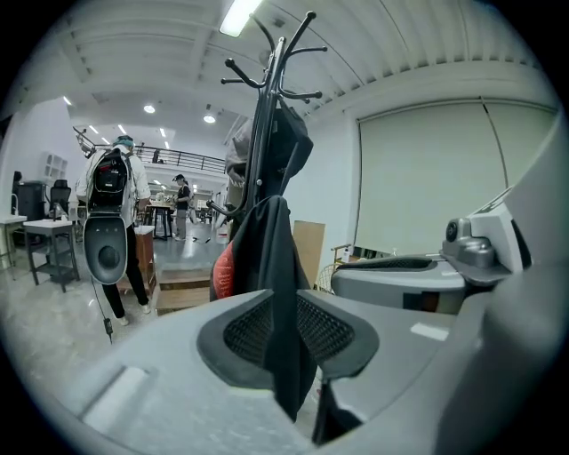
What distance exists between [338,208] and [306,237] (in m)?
0.67

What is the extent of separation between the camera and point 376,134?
1402 mm

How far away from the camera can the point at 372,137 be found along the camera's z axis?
1447 mm

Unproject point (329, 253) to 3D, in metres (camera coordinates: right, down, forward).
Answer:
(0.622, 0.401, 1.752)

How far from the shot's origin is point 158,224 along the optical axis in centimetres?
252.9

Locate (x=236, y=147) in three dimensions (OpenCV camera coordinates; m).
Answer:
(-0.125, -0.205, 0.320)

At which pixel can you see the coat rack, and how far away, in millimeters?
(265, 107), 259 millimeters

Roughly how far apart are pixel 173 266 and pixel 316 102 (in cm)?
328.2

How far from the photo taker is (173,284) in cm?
121.0

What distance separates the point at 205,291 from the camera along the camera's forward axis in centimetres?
134.8

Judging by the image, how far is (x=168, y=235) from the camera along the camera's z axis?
2.58 m

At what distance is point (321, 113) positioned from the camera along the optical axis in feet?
5.74

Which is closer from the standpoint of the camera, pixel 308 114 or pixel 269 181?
pixel 269 181

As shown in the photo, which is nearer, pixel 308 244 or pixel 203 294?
pixel 203 294

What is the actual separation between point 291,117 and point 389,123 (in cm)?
201.4

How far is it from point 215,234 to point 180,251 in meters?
1.00

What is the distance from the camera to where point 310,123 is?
6.452ft

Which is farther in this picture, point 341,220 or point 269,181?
point 341,220
